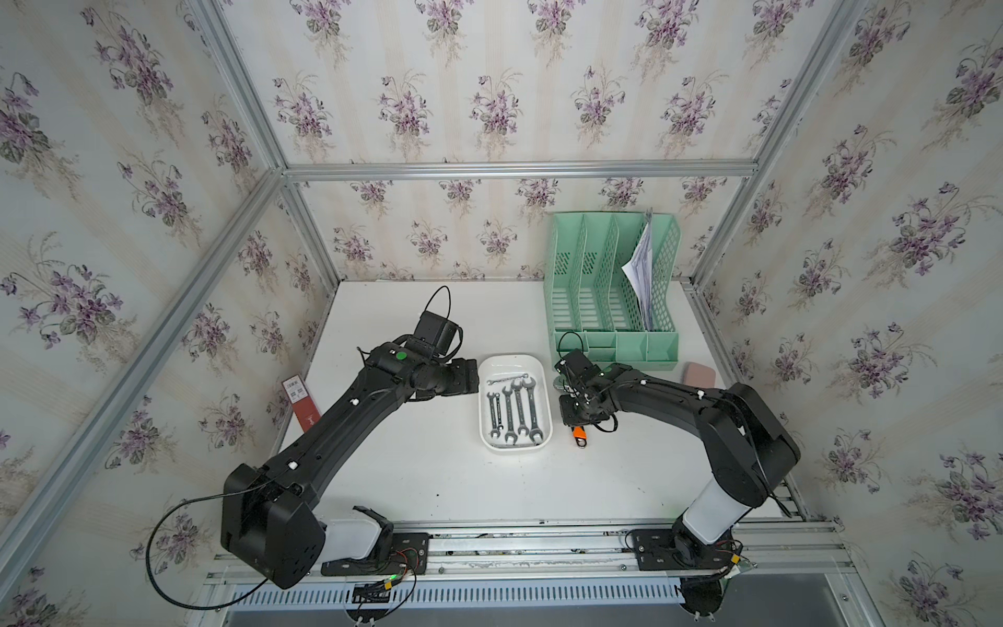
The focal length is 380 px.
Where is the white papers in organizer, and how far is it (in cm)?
(639, 265), 88.5 cm
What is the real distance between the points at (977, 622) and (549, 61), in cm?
118.5
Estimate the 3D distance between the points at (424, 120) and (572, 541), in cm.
97.9
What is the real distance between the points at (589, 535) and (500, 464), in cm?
23.1
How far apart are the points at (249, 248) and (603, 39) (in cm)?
89.6
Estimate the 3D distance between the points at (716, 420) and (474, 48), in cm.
83.1
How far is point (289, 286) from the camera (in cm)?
102.9
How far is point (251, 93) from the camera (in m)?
0.814
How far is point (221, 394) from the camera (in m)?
0.785
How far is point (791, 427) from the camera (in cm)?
91.1
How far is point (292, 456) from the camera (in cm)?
43.1
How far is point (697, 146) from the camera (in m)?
0.954
